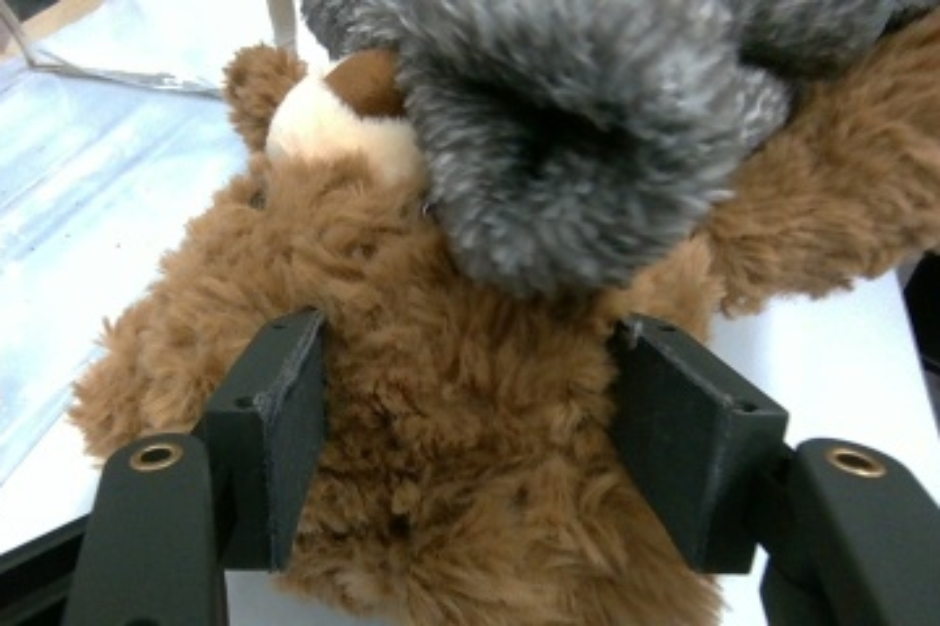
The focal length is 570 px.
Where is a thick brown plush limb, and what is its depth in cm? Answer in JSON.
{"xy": [852, 199], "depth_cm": 13.3}
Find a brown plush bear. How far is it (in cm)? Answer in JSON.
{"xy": [479, 522], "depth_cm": 9.2}
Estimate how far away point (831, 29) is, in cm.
11.9
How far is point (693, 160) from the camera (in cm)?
8.9
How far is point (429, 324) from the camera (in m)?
0.099
